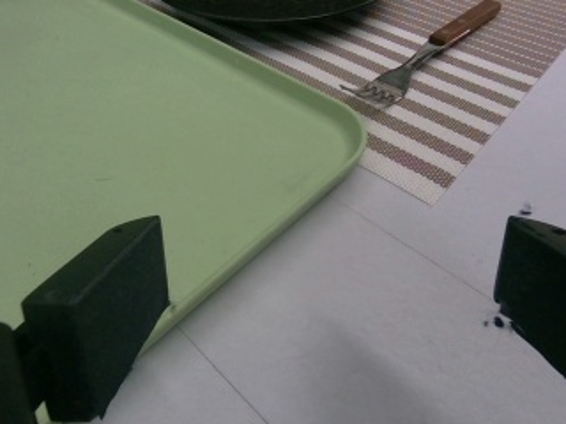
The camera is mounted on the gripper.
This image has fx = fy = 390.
- point (536,336) distance to camera: 8.2 centimeters
- the green tray located at (96,133) distance from viewpoint: 22.0 centimeters
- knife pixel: Not in view
- fork position in the image: (425,53)
